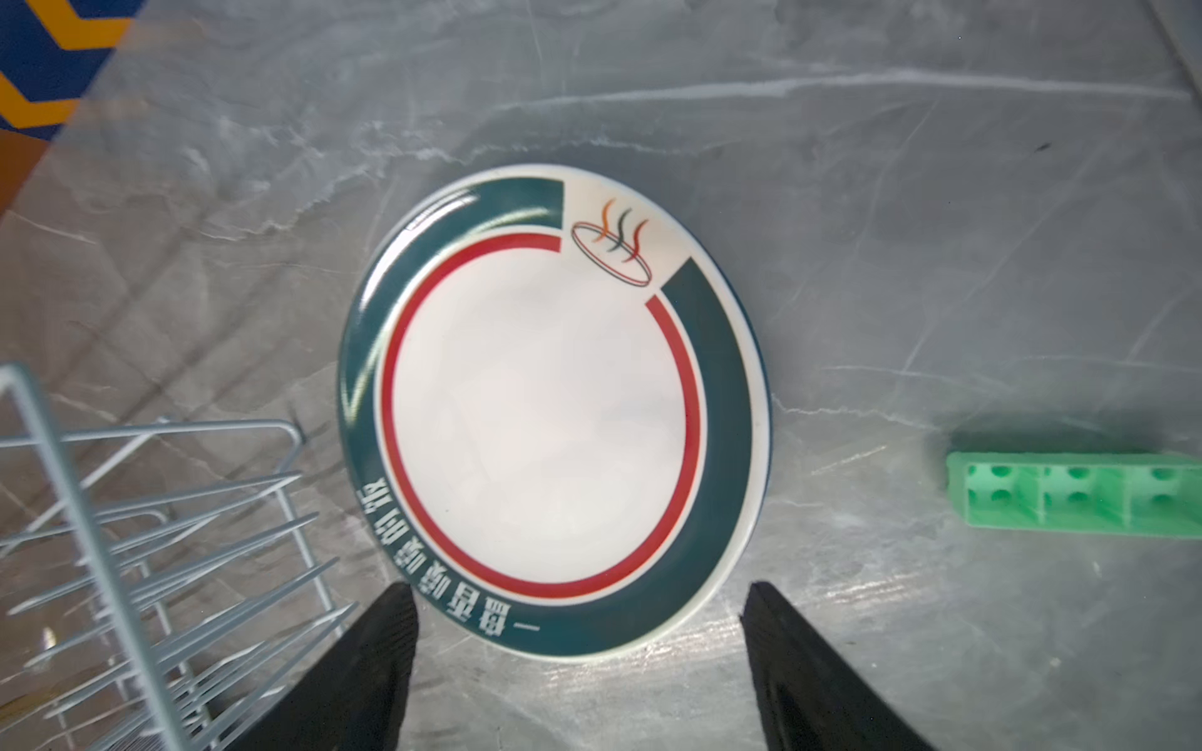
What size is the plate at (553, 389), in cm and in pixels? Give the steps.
True size: about 17.8 cm
Edges: (474, 174), (632, 647)
Size in the image = sqrt((632 - 474)^2 + (647 - 174)^2) = 499 px
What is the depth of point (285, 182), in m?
0.239
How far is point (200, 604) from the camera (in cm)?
29.9
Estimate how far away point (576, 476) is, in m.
0.180
